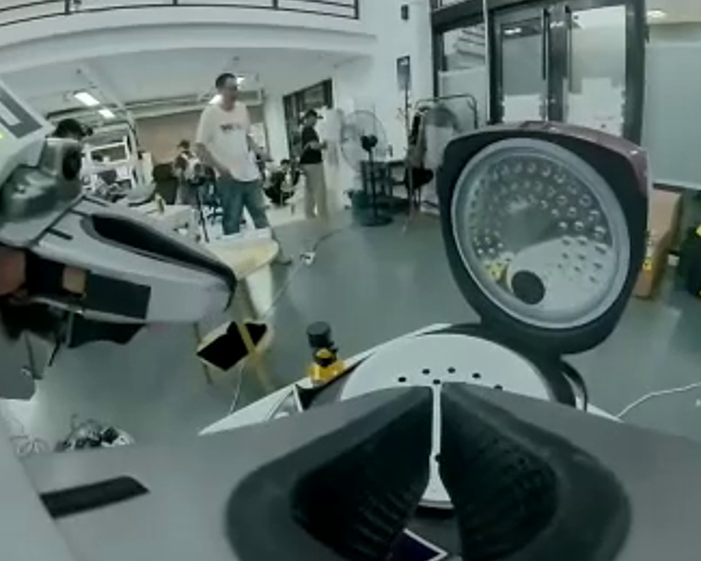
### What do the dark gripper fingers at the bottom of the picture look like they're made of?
They look like they're made of a soft, black rubbery material.

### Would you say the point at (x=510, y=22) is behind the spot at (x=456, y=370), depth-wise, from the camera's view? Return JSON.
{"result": true}

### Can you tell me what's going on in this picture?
A robot's gripper is in front of an open-lidded cooking appliance in a bright workshop, with people and a standing fan in the background.

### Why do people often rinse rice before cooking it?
To wash off excess surface starch.

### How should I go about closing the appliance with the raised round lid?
Lower the lid gently, fingers clear.

